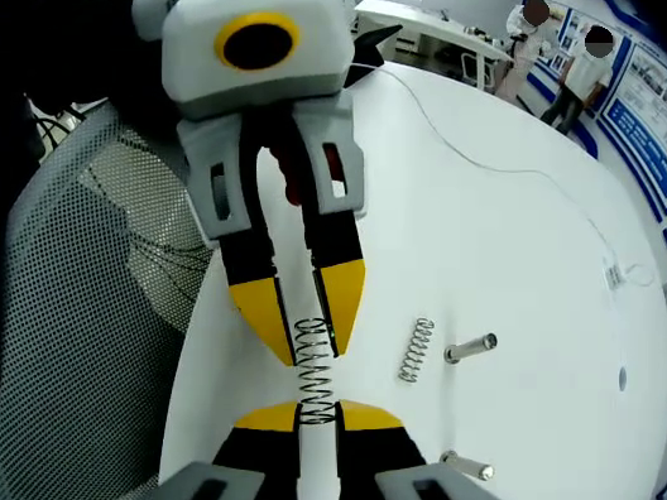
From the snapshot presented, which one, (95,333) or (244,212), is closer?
(244,212)

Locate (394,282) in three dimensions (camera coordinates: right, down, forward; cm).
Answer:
(5.4, 2.8, 23.1)

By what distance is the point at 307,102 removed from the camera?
10.8 centimetres

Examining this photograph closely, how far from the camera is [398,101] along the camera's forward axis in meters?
0.411

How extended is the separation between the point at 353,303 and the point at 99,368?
0.210 m

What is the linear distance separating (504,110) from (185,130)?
2.292 feet

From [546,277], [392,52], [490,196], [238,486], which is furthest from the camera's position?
[392,52]

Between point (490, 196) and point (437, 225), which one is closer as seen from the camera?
point (437, 225)

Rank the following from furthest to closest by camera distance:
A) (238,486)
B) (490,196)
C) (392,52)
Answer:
(392,52) → (490,196) → (238,486)

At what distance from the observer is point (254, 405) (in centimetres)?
16.7

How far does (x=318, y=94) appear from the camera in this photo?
0.105 meters

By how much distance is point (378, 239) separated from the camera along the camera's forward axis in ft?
0.829

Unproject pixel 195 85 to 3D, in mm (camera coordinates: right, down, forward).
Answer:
(-52, -66, 79)

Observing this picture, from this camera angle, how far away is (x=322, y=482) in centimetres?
14.0

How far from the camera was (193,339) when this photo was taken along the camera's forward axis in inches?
7.43

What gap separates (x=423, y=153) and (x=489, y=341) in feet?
0.873

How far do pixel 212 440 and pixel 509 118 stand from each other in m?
0.764

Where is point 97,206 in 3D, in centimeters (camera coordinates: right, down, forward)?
(-19.4, -4.3, 15.6)

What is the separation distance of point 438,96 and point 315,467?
2.007ft

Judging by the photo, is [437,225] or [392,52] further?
[392,52]

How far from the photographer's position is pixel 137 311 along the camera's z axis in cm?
18.8

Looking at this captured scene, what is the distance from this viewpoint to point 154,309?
0.691ft

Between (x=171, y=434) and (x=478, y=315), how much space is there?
291mm
